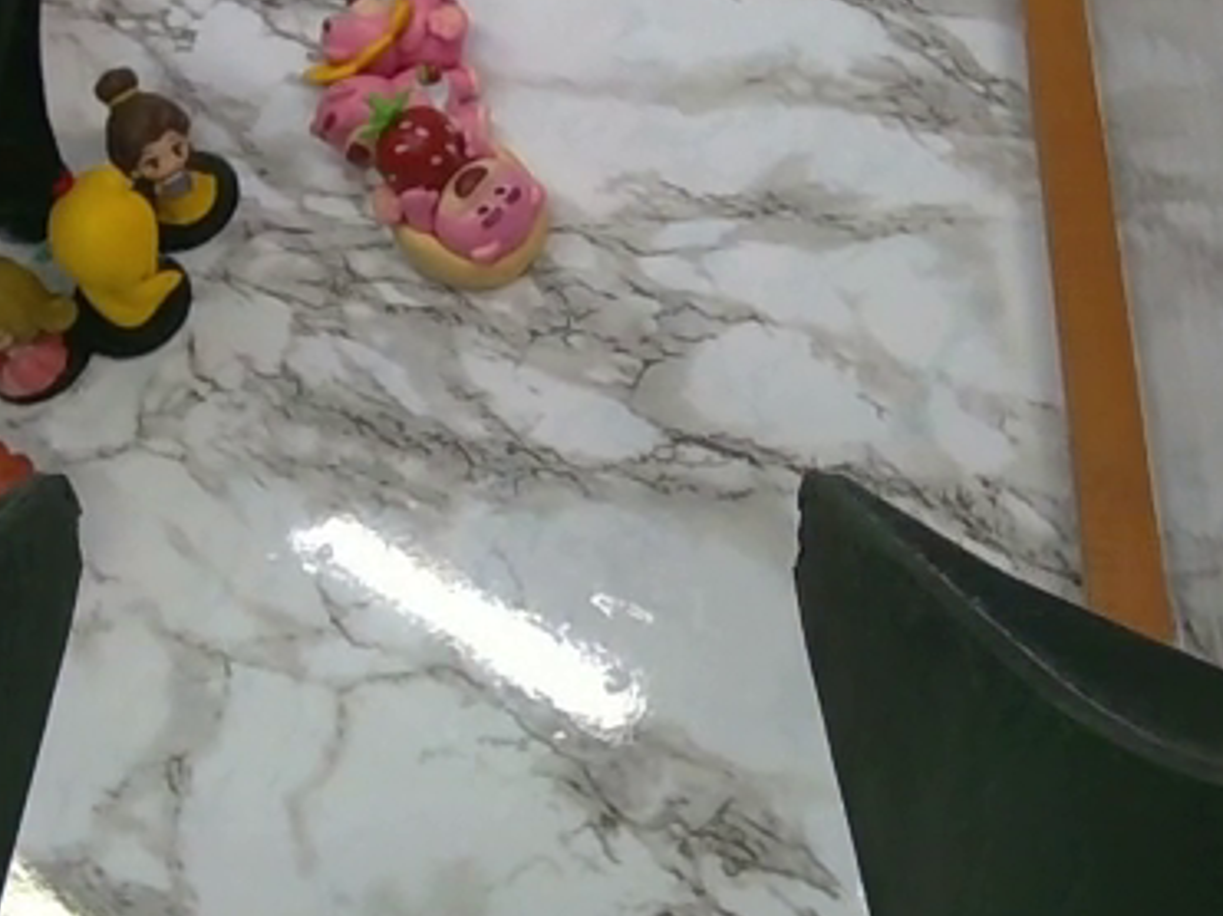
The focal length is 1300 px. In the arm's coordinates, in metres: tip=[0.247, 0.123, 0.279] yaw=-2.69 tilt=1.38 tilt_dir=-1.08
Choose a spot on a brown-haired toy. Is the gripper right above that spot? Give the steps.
Brown-haired toy: at (192, 189)
Going straight down, the gripper lands at: (624, 837)
Offset right in the picture: about -0.148 m
Offset up in the picture: about 0.234 m
Picture right, in the arm's axes = (cos(yaw), sin(yaw)) = (cos(-2.69), sin(-2.69)) = (-0.900, -0.436)
Picture up, in the arm's axes = (-sin(yaw), cos(yaw)) = (0.436, -0.900)
Move = offset right * picture right + offset up * picture up = -0.148 * (-0.900, -0.436) + 0.234 * (0.436, -0.900) = (0.235, -0.146) m
Goal = tip + move = (0.247, 0.123) + (0.235, -0.146) = (0.482, -0.023) m
Distance to move = sqrt(0.235^2 + (-0.146)^2) = 0.277 m
Lined up (within 0.02 m)? 0.277 >= 0.02, so no
